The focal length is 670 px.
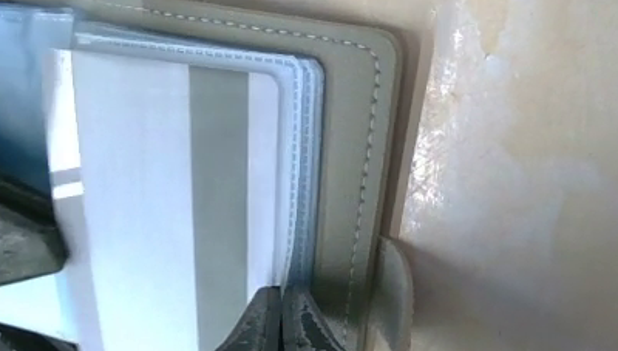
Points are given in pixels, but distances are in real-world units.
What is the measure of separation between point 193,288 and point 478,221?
69 millimetres

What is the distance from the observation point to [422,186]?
13.0cm

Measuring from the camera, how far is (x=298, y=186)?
0.138m

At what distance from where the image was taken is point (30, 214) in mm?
159

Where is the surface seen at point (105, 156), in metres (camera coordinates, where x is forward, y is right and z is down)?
(0.151, -0.046, -0.004)

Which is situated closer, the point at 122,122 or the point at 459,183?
the point at 459,183

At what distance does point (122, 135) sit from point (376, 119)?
0.187 feet

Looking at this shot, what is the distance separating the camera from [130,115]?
0.477 feet

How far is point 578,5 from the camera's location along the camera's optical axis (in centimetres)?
10.4

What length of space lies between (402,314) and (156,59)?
7.3cm

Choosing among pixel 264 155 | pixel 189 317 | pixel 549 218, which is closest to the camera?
pixel 549 218

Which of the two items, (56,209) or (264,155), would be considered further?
(56,209)

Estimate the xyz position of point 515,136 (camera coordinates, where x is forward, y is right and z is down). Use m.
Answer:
(0.115, 0.035, -0.007)

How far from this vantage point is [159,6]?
14.2 cm

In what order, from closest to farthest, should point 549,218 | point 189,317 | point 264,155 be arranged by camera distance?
point 549,218
point 264,155
point 189,317

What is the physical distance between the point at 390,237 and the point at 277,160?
0.092 ft

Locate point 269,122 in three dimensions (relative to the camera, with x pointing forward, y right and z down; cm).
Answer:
(13.6, -0.8, -1.0)

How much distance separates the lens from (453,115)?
123 mm

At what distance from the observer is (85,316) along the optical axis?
17.1 centimetres

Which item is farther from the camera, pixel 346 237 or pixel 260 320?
pixel 346 237

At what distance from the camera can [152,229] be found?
6.05 inches

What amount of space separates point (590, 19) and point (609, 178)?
25 millimetres
